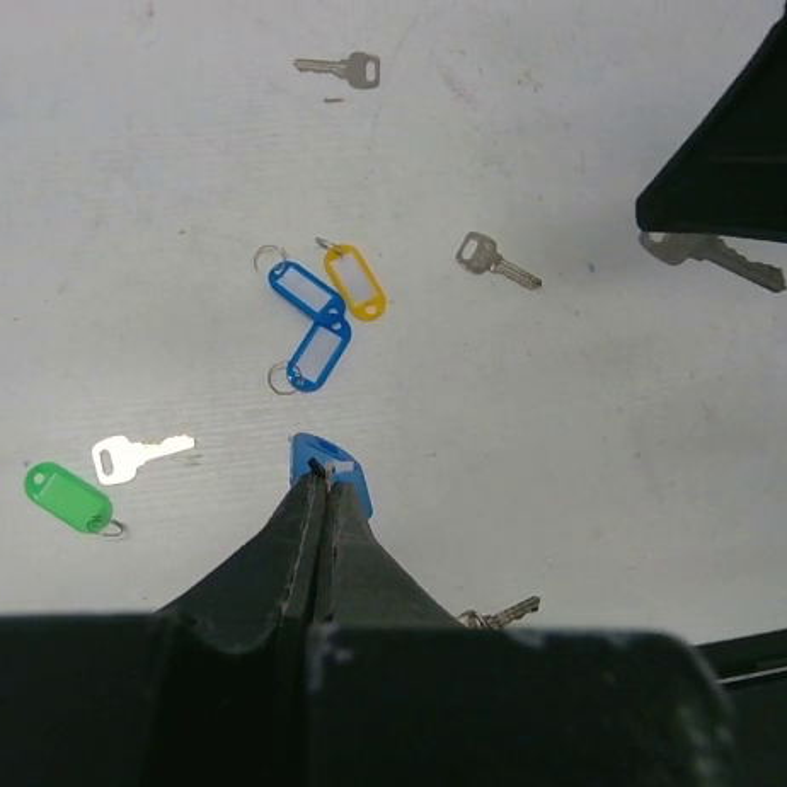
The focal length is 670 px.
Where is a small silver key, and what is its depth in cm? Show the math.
Position in the image: (729, 261)
Endpoints: (639, 236), (782, 274)
Span in the image = sqrt((782 - 639)^2 + (274 - 236)^2) = 148 px
Actual span: about 9.3 cm
Depth = focal length * actual span / span in the image = 670 * 9.3 / 148 = 42.1 cm
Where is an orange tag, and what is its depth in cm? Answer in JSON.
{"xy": [356, 281], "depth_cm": 38.2}
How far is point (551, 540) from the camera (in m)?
0.364
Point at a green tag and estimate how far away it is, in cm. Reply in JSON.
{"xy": [68, 496], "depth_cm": 34.7}
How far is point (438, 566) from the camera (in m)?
0.356
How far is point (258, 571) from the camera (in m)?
0.092
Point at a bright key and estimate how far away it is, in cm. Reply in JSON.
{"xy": [142, 453], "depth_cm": 35.4}
